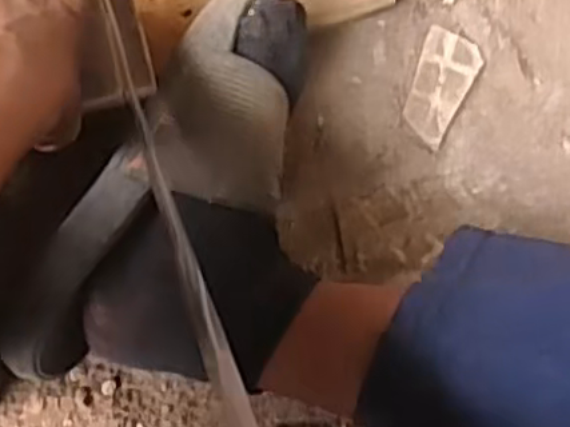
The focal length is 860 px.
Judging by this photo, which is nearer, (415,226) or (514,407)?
(514,407)

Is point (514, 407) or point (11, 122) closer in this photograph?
point (11, 122)

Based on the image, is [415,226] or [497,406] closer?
[497,406]

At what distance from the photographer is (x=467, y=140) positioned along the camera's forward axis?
61.0cm

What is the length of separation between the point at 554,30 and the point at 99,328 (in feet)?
1.237

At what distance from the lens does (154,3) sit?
1.742ft

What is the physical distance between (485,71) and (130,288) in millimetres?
295

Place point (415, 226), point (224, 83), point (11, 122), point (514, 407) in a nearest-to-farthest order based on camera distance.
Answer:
point (11, 122) → point (514, 407) → point (224, 83) → point (415, 226)

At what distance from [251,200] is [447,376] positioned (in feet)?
0.457

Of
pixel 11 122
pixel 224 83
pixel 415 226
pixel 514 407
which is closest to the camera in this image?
pixel 11 122

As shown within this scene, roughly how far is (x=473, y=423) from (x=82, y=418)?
0.250m

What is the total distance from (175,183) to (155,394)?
148 mm

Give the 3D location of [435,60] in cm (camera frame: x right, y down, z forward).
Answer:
(10.1, -10.4, 59.8)

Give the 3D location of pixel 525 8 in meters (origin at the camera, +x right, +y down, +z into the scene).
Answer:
(0.167, -0.144, 0.623)

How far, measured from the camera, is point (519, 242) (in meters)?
0.484

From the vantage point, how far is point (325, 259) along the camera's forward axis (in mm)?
576

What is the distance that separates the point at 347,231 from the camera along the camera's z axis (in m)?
0.585

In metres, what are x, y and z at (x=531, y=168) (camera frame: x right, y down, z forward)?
(0.171, -0.031, 0.622)

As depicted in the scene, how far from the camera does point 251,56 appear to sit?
0.474 metres

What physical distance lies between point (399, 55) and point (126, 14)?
217mm

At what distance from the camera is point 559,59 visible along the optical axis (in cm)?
62.4

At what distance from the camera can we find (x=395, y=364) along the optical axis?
1.376 feet

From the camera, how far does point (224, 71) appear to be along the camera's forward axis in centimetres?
46.3
